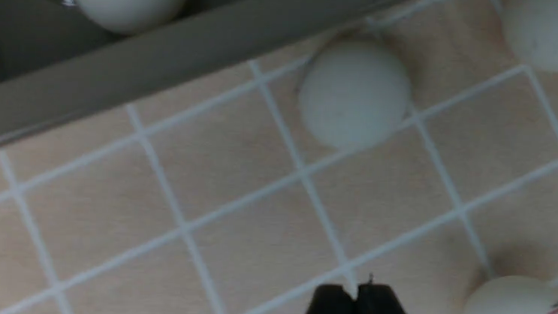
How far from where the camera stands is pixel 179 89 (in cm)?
25.7

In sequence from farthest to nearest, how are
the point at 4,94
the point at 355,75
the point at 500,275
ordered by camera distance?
the point at 500,275
the point at 355,75
the point at 4,94

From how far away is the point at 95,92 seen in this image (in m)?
0.166

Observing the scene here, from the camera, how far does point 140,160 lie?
0.254 m

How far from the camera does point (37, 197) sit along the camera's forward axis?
9.97 inches

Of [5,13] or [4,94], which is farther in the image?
[5,13]

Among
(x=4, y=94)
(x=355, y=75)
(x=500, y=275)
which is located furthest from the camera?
(x=500, y=275)

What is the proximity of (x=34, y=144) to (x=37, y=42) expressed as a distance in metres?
0.037

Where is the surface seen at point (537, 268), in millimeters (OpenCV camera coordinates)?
(97, 42, 247)

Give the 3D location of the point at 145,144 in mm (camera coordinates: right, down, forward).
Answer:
(-49, -5, 255)

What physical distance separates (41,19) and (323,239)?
5.15 inches

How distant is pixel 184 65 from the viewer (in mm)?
167

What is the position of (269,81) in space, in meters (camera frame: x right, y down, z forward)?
(-0.003, -0.028, 0.257)

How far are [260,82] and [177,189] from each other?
51 millimetres

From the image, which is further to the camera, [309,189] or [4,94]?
[309,189]

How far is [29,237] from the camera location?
0.251 metres

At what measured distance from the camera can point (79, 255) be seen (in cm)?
25.0

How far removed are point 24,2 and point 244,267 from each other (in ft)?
0.414

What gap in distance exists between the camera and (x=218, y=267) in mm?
249

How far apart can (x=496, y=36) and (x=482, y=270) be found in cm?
9.0

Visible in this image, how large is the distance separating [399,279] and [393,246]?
0.012m

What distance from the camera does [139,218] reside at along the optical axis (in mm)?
252

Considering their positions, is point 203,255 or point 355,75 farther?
point 203,255
